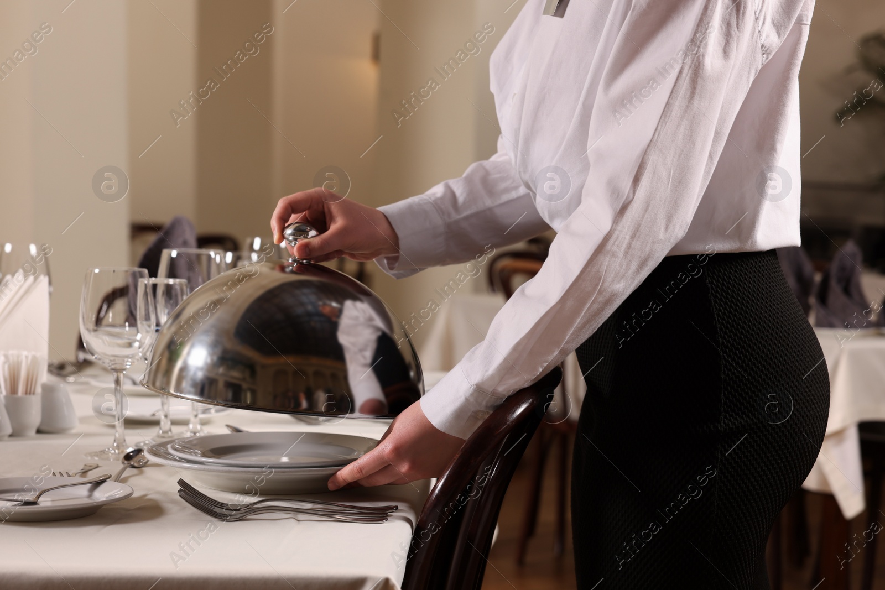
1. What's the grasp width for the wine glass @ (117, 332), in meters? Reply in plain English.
To fit around the wine glass @ (117, 332), the fingers should spread 0.08 m.
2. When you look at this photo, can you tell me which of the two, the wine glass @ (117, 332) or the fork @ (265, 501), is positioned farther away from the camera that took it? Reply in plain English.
Between the wine glass @ (117, 332) and the fork @ (265, 501), the greater distance from the camera belongs to the wine glass.
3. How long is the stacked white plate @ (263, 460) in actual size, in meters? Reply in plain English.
The estimated length of the stacked white plate @ (263, 460) is 0.22 m.
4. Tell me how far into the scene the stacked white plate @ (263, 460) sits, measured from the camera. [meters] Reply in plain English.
Along the camera's viewing axis, the stacked white plate @ (263, 460) is 1.28 m out.
